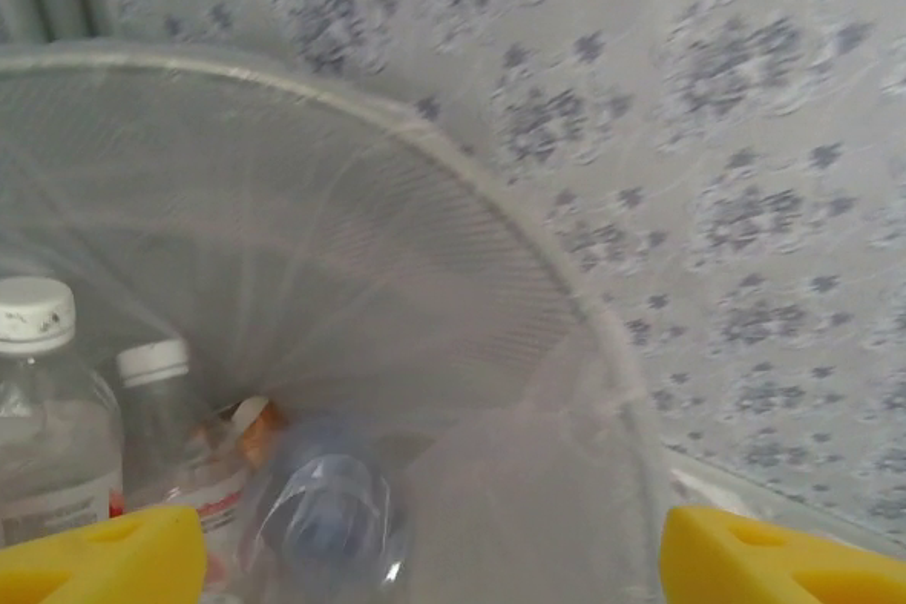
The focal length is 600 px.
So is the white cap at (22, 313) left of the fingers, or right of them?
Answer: left
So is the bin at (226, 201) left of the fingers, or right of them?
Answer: left
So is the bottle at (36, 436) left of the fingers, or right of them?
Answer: left
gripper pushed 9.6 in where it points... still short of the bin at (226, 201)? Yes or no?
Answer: no
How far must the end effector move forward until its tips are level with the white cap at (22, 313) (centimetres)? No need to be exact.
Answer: 12 cm
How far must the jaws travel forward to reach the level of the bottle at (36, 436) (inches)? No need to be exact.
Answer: 5 in
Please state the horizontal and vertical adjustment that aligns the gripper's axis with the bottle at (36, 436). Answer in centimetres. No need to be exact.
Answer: 15 cm left, 7 cm down
